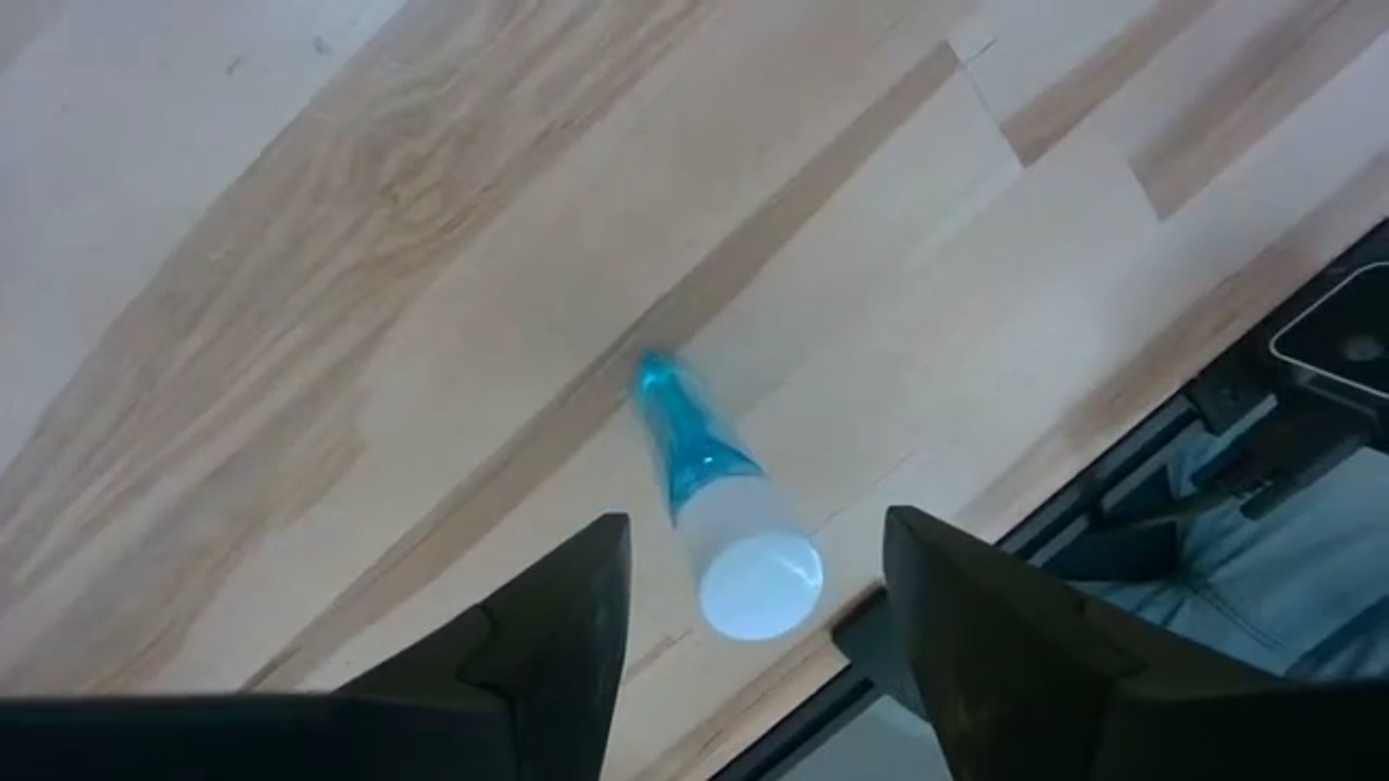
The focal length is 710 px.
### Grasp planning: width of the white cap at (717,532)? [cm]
2.0 cm.

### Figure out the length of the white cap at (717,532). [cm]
2.9 cm.

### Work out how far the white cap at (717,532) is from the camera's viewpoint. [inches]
4.8 in.

